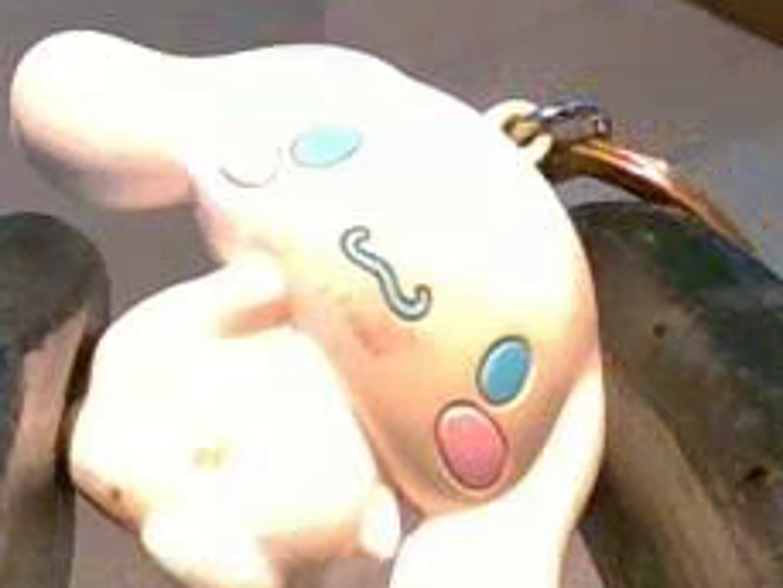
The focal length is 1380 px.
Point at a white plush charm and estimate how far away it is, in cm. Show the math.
Position in the image: (377, 346)
Opposite edges: (91, 377), (600, 406)
Apparent size = √((600 - 91)² + (406 - 377)²) = 510 px
Physical size ≈ 3.2 cm
Depth = focal length × physical size / apparent size = 1380 × 3.2 / 510 = 8.7 cm
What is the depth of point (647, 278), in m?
0.09
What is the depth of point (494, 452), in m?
0.08
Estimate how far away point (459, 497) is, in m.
0.09
